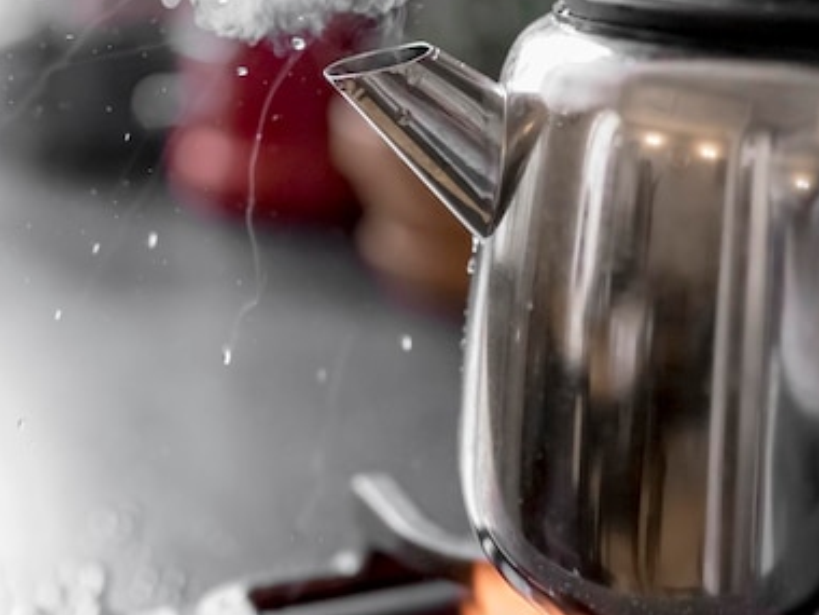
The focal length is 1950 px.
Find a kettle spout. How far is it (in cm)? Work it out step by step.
Pixel: (442, 126)
Opposite edges: (358, 55), (511, 186)
Span in pixels = sqrt((511 - 358)^2 + (186 - 55)^2) = 201 px
Real span: about 5.3 cm
Distance from the camera = focal length * real span / span in pixels = 1950 * 5.3 / 201 = 51.4 cm
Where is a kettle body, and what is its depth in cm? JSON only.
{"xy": [807, 238], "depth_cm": 44.8}
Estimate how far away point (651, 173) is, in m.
0.46
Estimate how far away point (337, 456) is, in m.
0.71
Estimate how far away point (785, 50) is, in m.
0.46
